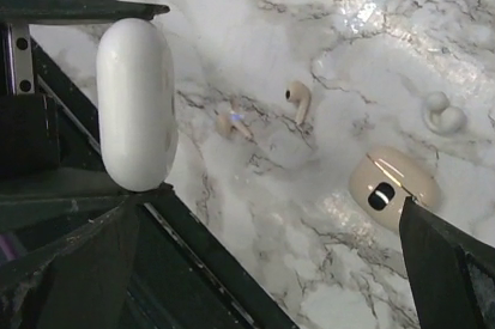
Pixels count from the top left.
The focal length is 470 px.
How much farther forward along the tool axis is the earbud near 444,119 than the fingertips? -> 12.2cm
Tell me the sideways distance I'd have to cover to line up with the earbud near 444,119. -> Right 10.5cm
